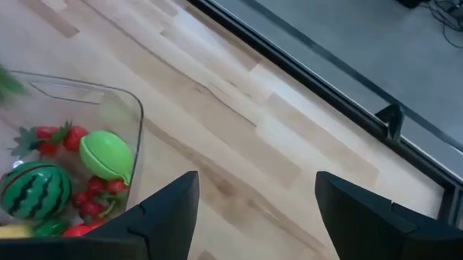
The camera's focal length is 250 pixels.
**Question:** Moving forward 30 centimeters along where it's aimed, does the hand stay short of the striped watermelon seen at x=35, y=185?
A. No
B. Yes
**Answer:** A

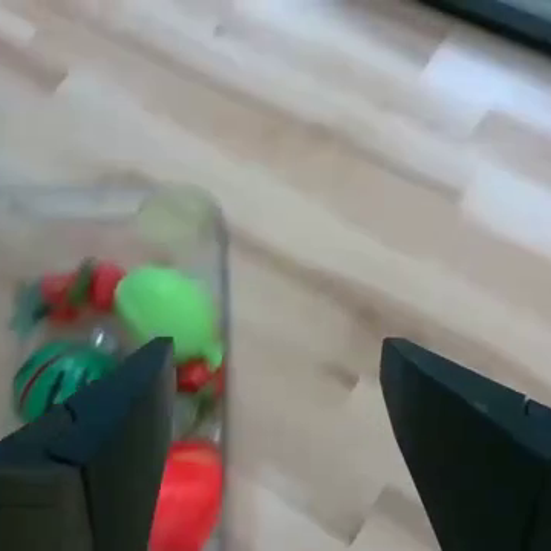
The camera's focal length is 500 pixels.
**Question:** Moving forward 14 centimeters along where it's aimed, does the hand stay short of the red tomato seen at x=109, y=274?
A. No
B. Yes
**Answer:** B

